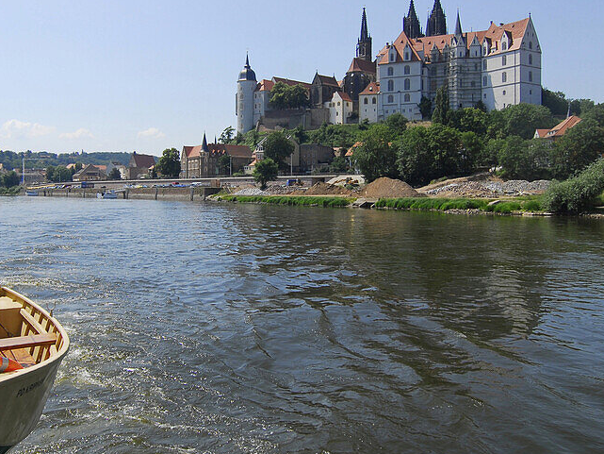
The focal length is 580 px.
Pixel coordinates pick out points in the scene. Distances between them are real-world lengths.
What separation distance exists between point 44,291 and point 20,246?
15479mm

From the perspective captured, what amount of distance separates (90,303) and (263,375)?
29.2 ft

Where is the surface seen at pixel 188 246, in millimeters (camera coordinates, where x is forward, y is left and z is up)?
(34971, 6921, -1190)

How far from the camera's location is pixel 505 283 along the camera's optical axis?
23.1m

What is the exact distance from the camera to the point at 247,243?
36.7 m

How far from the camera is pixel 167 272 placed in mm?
25437

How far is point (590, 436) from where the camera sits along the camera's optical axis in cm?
1022

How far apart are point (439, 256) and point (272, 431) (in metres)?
21.9

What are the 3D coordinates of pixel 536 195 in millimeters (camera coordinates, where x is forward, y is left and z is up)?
(68172, -26595, 3665)

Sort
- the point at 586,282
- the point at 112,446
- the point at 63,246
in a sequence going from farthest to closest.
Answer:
the point at 63,246 > the point at 586,282 > the point at 112,446

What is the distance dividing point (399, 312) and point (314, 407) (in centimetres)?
752

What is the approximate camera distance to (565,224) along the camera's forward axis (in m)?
49.9

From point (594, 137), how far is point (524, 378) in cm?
7797

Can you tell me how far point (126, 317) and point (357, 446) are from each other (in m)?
9.82

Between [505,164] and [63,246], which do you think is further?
[505,164]

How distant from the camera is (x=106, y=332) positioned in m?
15.6

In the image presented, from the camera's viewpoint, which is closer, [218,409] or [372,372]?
[218,409]

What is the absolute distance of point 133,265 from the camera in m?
27.3

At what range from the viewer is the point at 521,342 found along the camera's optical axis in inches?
603

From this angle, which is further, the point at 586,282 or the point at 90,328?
the point at 586,282

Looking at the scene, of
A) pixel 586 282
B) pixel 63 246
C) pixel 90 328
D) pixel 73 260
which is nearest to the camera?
pixel 90 328

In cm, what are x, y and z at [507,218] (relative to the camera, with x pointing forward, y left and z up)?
(5722, -1955, 91)

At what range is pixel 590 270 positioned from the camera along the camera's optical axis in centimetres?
2659
